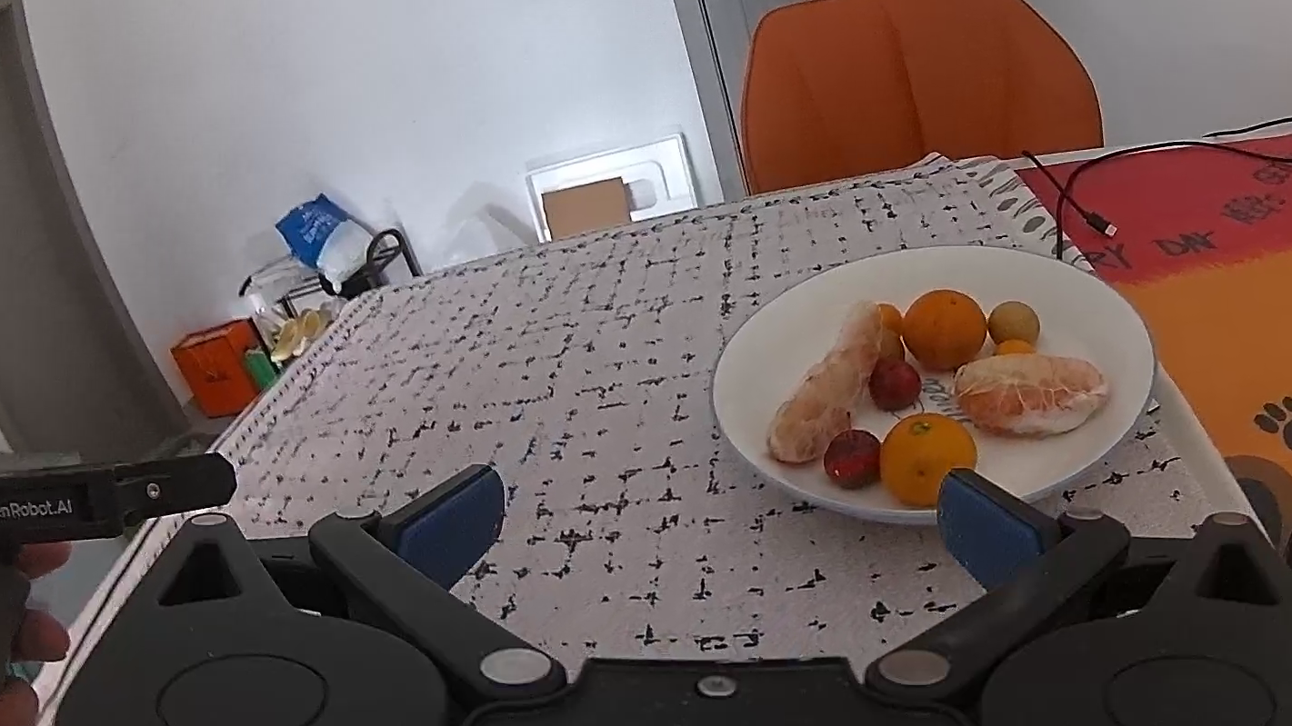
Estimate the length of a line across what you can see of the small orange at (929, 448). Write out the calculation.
True size ≈ 3.8 cm
Edge pixels: (889, 491), (957, 421)
Size in the image = √((957 − 889)² + (491 − 421)²) = 98 px
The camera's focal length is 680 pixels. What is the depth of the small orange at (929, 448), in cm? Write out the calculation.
Depth = focal length × true size / size in the image = 680 × 3.8 / 98 = 26.4 cm
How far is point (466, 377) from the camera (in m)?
0.446
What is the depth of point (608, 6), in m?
1.648
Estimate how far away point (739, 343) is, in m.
0.344
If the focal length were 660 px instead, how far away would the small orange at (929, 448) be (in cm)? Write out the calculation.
Depth = focal length × true size / size in the image = 660 × 3.8 / 98 = 25.6 cm
